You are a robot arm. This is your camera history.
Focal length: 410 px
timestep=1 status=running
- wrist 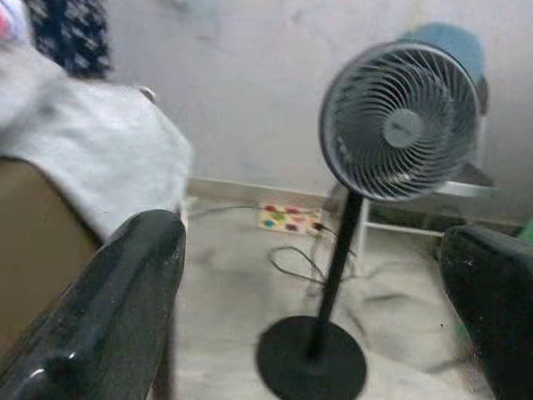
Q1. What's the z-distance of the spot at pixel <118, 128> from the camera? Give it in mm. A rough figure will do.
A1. approx. 373 millimeters

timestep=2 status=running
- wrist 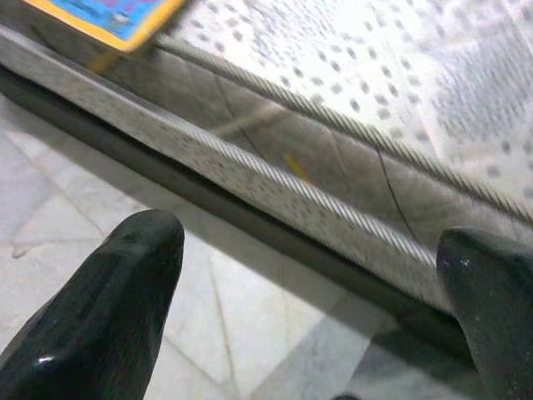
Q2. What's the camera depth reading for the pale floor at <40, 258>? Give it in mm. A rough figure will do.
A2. approx. 759 millimeters

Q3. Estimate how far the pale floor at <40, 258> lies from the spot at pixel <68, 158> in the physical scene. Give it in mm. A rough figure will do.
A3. approx. 206 millimeters

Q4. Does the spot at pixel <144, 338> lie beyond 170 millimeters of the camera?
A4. no

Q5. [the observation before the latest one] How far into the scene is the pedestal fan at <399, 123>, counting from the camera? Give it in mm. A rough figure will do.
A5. approx. 664 millimeters

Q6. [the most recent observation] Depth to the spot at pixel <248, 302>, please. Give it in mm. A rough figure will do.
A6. approx. 678 millimeters

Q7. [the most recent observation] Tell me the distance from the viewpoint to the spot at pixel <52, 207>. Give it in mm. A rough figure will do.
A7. approx. 797 millimeters

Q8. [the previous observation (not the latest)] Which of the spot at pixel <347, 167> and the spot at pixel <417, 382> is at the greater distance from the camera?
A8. the spot at pixel <417, 382>

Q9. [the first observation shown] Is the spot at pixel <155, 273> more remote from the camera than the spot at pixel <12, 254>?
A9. no

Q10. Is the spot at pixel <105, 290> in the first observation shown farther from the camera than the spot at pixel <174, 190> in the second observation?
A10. no

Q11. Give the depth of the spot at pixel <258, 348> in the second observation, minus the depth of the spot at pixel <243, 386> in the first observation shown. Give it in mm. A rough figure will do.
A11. -314 millimeters

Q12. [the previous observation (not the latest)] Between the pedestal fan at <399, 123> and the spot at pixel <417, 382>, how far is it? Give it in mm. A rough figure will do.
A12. approx. 744 millimeters

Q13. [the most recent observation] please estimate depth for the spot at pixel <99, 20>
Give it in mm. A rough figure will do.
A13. approx. 360 millimeters

